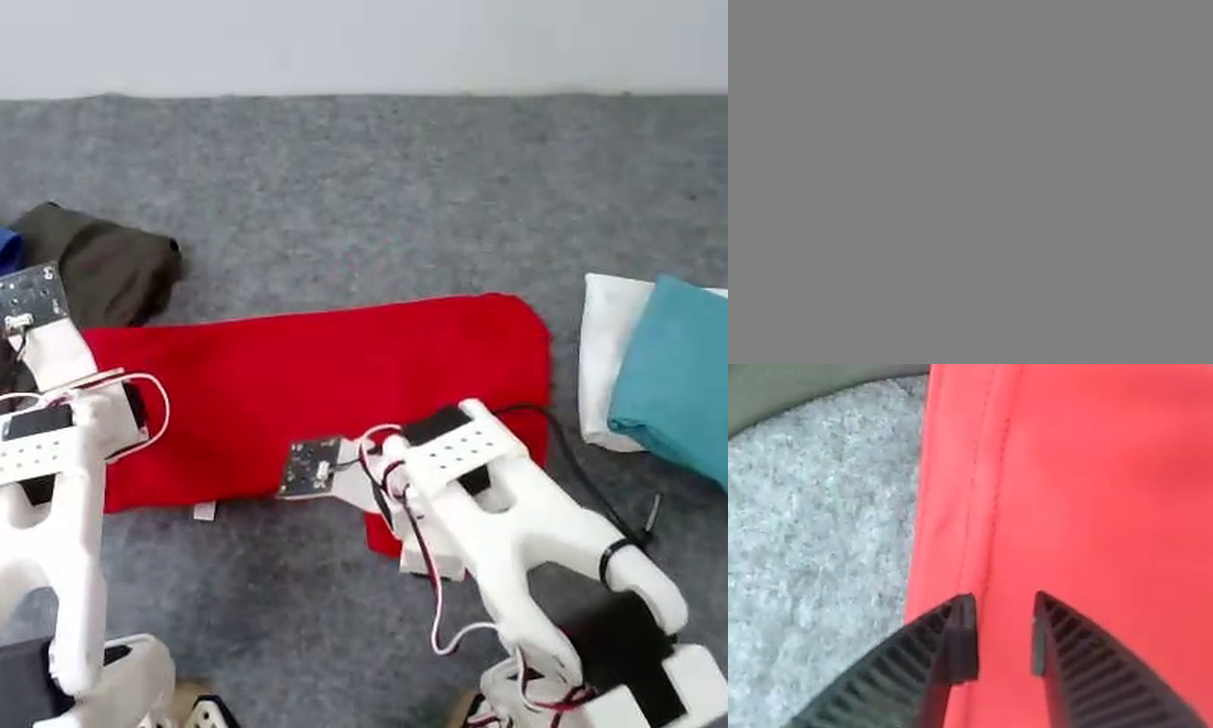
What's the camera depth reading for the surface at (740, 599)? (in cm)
Approx. 15.4 centimeters

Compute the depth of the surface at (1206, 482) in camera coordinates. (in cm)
Approx. 15.0 centimeters

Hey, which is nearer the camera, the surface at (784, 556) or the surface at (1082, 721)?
The surface at (1082, 721)

